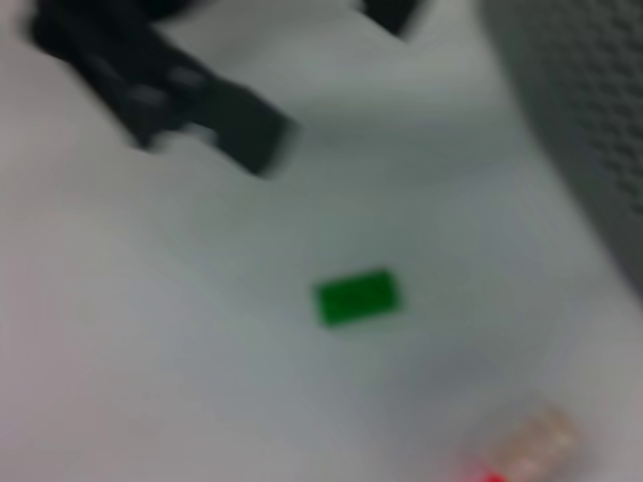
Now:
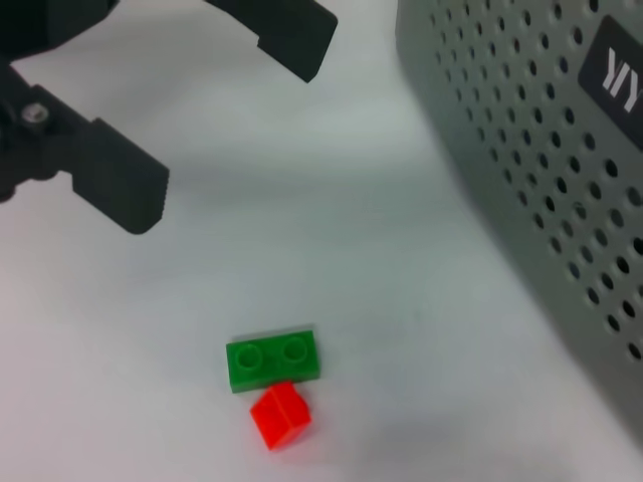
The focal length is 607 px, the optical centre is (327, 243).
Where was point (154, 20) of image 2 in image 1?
out of view
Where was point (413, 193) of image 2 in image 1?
[478, 126]
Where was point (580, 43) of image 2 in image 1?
out of view
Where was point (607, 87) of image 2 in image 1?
out of view
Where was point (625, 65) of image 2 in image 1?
out of view
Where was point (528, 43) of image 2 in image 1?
out of view
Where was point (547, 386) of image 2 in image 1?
[600, 299]
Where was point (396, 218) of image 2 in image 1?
[462, 149]
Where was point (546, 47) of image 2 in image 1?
out of view
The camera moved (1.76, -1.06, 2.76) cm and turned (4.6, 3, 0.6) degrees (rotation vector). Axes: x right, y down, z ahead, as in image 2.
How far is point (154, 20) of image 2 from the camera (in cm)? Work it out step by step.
Match in image 1: out of view, so can't triangulate
Depth ≈ 31.2 cm
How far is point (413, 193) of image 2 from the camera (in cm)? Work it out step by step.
Match in image 1: (478, 126)
Lens distortion: small
Without the rotation = (478, 126) rotated by (-4.6, -3, -0.6) degrees = (442, 176)
Shift in x = 442 - 413 = 29 px
Pixels from centre = 442 - 327 = 115 px
Depth = (focal length * move right - pixels from centre * move ahead) / shift = (607 * 1.76 - 115 * 2.76) / 29 = (1068.32 - 317.4) / 29 = 750.92 / 29 = 25.9 cm
